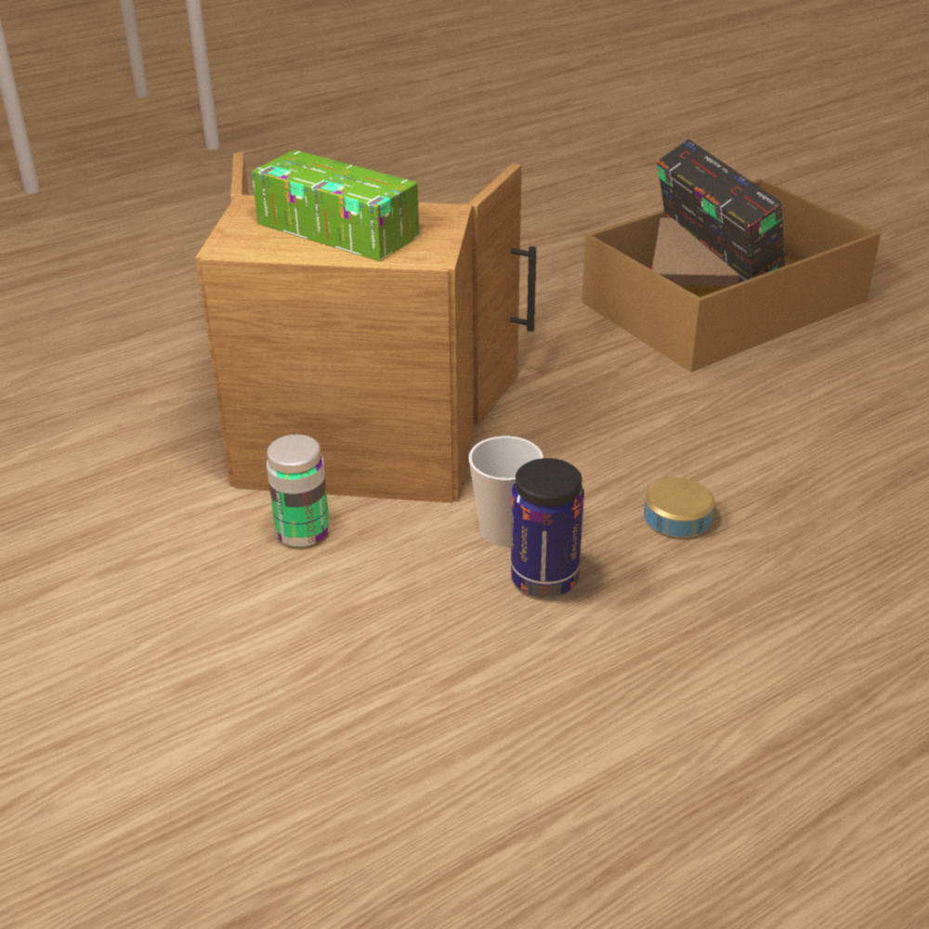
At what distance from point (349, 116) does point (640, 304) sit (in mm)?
1093

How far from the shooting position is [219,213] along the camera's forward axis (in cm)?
227.0

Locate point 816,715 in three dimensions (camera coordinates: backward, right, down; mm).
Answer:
(-1266, 365, 261)

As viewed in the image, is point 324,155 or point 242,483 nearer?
point 242,483

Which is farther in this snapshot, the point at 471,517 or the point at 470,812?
the point at 471,517

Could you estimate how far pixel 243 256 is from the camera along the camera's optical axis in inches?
55.05

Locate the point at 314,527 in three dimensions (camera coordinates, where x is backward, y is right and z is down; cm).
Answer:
(-147.4, -18.1, 7.6)

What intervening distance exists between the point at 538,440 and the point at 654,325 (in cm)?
30.9

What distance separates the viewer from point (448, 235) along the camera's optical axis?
1.438 m

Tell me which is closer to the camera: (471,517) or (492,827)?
(492,827)

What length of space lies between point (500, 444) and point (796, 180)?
118.7 cm

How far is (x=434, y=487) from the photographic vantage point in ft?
5.079

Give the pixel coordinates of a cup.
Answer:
[498,490]

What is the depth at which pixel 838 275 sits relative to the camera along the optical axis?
1895 mm

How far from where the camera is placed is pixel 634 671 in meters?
1.319

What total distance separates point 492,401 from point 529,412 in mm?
55

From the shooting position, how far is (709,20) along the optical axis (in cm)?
319.9

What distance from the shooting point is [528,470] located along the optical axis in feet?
4.473
